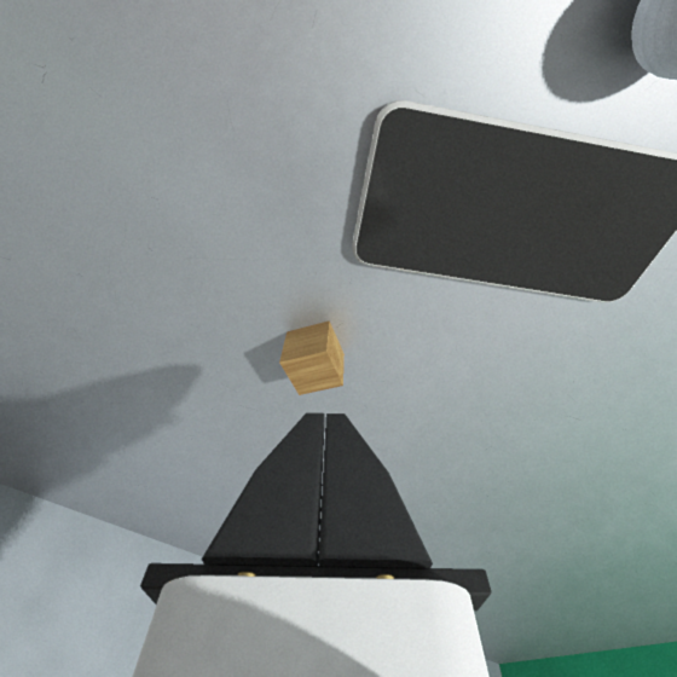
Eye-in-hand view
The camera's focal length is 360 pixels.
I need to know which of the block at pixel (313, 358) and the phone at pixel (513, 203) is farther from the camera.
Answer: The block.
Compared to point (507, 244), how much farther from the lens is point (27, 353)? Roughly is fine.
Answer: About 3 inches further away.
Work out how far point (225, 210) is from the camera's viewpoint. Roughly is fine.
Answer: 7 inches or so.
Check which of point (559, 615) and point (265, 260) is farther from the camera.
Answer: Point (559, 615) is more distant.
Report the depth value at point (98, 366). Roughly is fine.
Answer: Estimated at 10 inches.
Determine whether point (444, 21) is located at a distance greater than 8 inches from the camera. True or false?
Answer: false
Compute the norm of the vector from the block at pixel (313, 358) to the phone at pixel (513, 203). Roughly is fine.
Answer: Around 5 inches.
